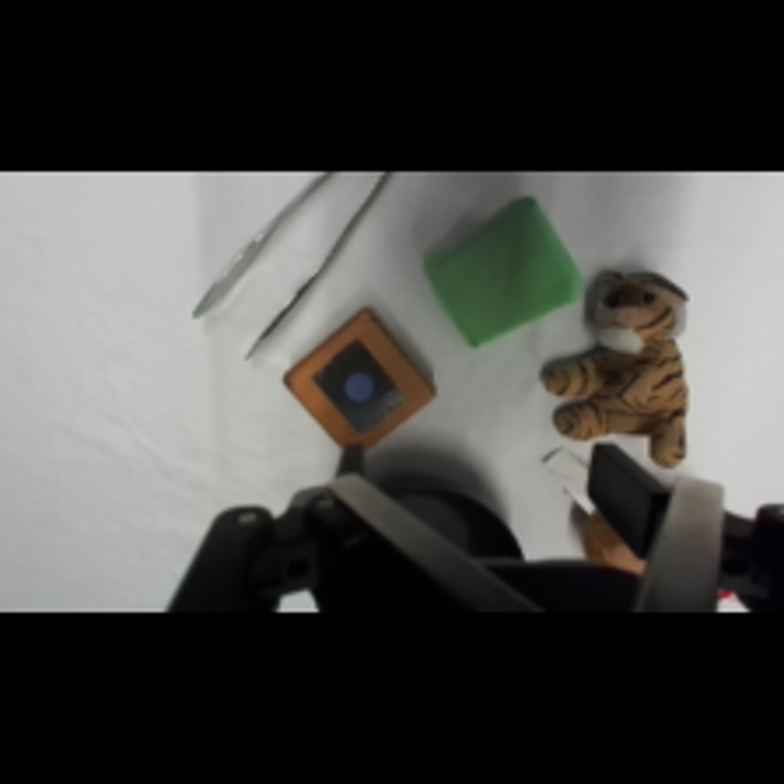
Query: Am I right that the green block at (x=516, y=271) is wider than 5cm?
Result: Yes
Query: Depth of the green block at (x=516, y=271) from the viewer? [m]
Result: Maybe 0.298m.
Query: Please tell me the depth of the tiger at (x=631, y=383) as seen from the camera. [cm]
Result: Close to 31.9cm.
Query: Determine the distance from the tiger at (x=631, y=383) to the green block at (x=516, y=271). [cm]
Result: 12.4cm
